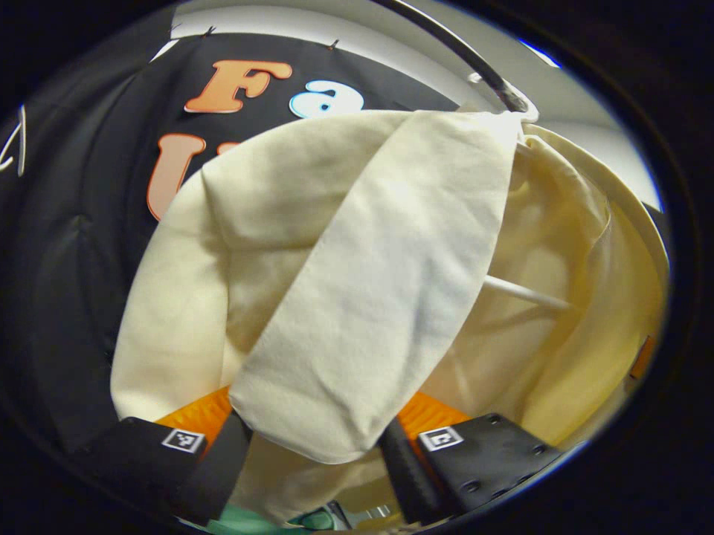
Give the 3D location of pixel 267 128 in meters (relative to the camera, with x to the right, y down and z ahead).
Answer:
(-0.210, -0.414, 0.488)

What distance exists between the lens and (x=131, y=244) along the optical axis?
481 millimetres

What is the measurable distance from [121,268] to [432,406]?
912mm

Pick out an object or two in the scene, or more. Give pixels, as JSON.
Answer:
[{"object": "green hamper", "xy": [253, 524]}, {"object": "cream shirt", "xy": [357, 282]}, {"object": "white hanger", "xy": [524, 293]}]

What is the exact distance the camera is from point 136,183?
42.4 cm

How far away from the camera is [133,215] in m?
0.455

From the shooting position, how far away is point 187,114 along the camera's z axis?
0.393 meters

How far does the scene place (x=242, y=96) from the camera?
0.445m

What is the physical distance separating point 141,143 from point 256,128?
37.9cm

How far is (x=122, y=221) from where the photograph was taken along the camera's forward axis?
1.492 feet

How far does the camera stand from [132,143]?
373 millimetres

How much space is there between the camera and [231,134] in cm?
45.5

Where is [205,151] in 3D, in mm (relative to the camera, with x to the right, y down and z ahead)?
(-362, -344, 443)
